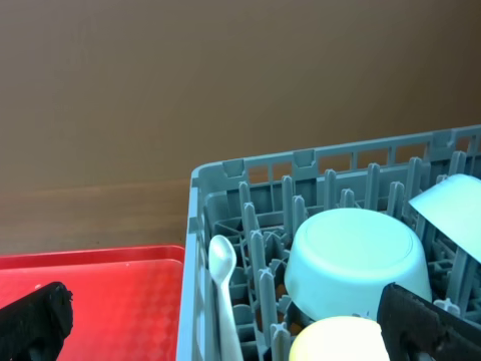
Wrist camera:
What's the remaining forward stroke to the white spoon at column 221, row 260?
The approach depth from the fingertips to the white spoon at column 221, row 260 is about 0.189 m.
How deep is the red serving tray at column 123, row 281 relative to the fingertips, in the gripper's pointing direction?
Only counting the approach direction, the red serving tray at column 123, row 281 is forward of the fingertip plane by 0.234 m.
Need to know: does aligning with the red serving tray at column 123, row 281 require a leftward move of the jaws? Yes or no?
Yes.
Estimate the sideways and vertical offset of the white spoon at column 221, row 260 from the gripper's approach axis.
The alignment correction needed for the white spoon at column 221, row 260 in the gripper's frame is 0.004 m left and 0.135 m down.
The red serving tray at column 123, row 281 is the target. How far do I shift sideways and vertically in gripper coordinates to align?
The alignment correction needed for the red serving tray at column 123, row 281 in the gripper frame is 0.124 m left and 0.205 m down.
